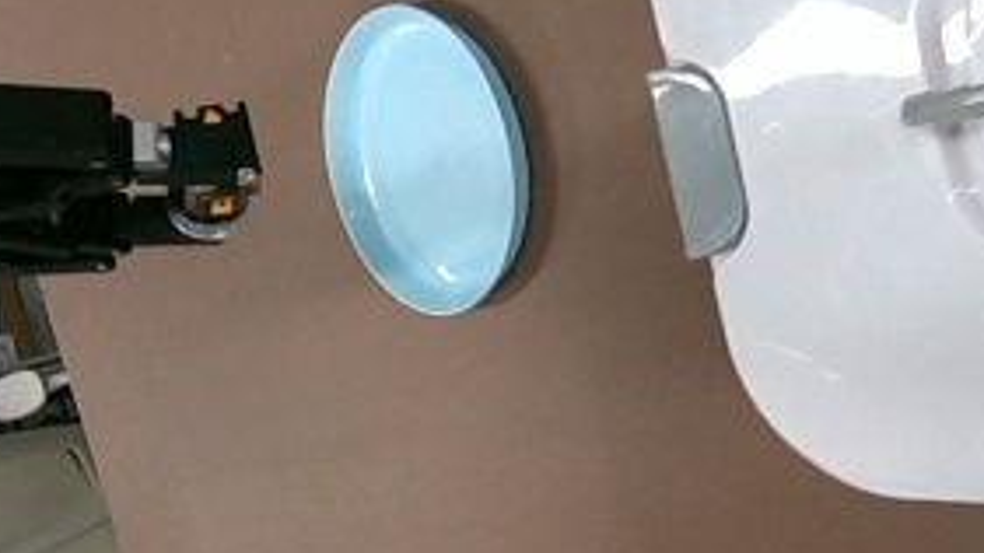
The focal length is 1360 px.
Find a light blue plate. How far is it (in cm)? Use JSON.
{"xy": [425, 131], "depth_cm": 81.2}
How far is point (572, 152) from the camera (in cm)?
73.3
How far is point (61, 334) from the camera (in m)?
1.339
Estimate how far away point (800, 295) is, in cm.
43.7
